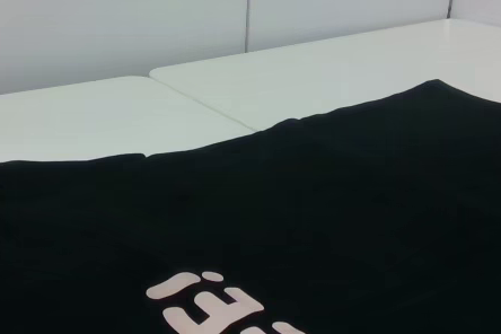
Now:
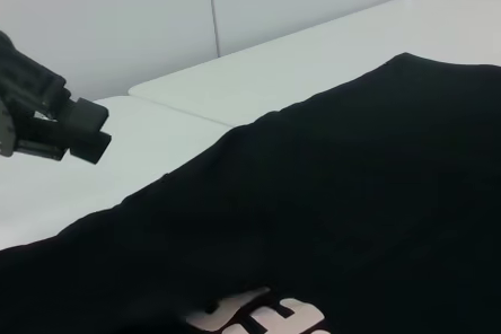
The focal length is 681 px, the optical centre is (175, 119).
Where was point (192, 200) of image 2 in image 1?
[197, 197]
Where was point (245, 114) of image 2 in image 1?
[264, 116]
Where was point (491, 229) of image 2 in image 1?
out of view
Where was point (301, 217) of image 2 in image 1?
[307, 234]
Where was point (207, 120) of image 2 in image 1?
[224, 115]
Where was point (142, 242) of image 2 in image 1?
[141, 232]
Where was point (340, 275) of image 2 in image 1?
[338, 304]
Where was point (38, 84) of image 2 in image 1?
moved
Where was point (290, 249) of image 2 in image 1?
[290, 267]
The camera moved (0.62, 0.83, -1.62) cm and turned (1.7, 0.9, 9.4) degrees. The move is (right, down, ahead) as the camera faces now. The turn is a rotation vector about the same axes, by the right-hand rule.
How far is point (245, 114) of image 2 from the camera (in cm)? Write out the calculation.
Same point in image 1: (264, 116)
Lens distortion: small
Corrected for the turn = (264, 116) rotated by (-1.7, -0.9, -9.4) degrees = (253, 123)
Disparity in y = 123 - 114 = 9 px, too small to triangulate
Estimated depth ~ 72.8 cm
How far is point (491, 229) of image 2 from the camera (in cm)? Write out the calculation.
Same point in image 1: out of view, so can't triangulate
Estimated depth ~ 44.8 cm
